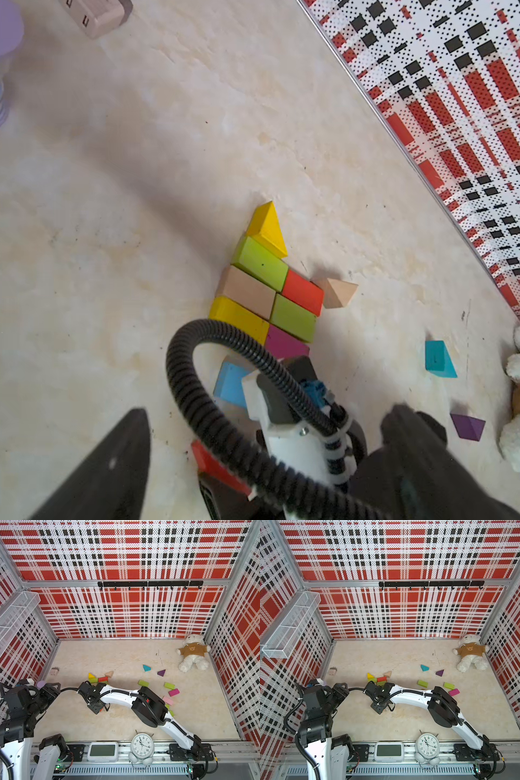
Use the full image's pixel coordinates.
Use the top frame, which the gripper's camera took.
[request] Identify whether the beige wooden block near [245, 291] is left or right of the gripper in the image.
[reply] left
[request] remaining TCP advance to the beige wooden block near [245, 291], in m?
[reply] around 0.225 m
